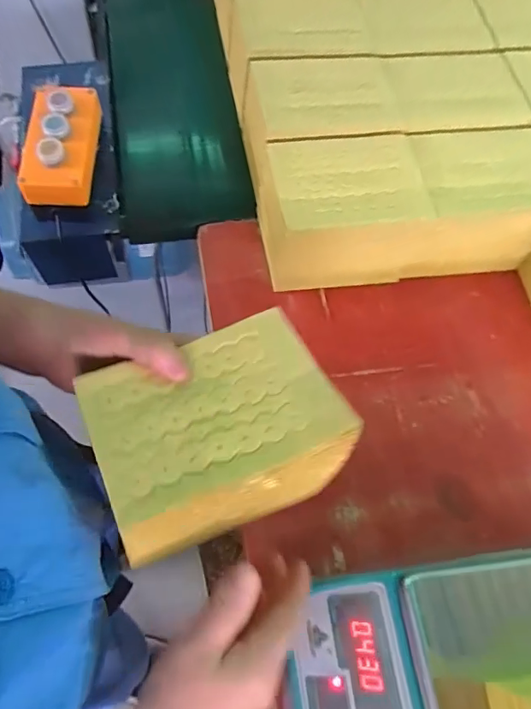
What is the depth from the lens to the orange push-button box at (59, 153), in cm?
56.3
